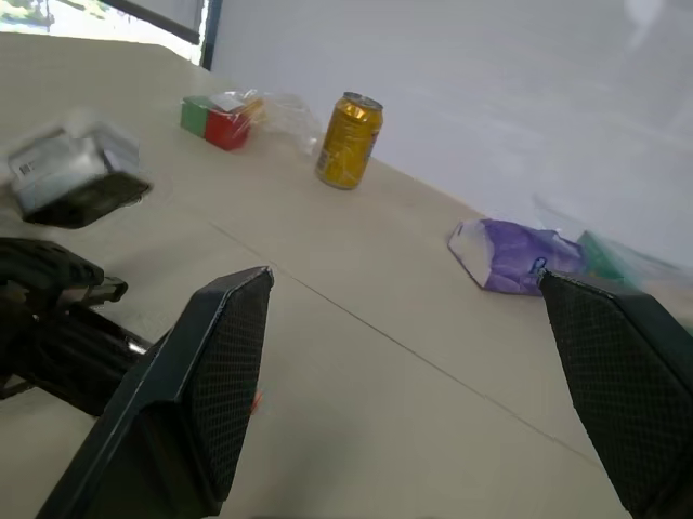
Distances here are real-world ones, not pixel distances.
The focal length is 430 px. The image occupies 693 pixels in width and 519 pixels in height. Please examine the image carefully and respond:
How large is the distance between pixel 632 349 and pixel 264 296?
7.1cm

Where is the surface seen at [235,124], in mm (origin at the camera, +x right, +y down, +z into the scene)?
(-131, -168, 531)

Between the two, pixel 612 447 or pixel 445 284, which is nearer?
pixel 612 447

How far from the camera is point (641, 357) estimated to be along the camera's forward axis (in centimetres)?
6.6

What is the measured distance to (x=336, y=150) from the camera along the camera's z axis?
1.759 feet

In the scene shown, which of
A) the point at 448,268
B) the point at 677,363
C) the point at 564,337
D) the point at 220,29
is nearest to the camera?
the point at 677,363

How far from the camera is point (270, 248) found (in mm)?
401

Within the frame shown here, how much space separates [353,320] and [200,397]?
29.6cm

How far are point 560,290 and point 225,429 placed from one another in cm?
7.3

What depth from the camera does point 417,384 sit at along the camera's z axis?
0.318 m

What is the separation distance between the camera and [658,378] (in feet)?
0.205

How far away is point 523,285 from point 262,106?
1.386 feet

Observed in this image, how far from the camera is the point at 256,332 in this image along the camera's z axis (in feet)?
0.291

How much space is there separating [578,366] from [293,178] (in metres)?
0.486

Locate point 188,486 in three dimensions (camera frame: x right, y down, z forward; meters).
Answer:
(-0.023, 0.035, 0.065)

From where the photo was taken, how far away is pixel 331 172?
552mm

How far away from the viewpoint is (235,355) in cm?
7.6

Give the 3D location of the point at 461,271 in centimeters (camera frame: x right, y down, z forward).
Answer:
(13.8, 1.4, 48.8)

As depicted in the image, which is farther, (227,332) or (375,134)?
(375,134)

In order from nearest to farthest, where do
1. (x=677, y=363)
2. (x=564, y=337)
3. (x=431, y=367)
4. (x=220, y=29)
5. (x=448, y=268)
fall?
(x=677, y=363) < (x=564, y=337) < (x=431, y=367) < (x=448, y=268) < (x=220, y=29)

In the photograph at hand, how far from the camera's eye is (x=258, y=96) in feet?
1.982

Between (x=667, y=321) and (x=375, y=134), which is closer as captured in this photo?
(x=667, y=321)

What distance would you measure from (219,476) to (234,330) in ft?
0.078
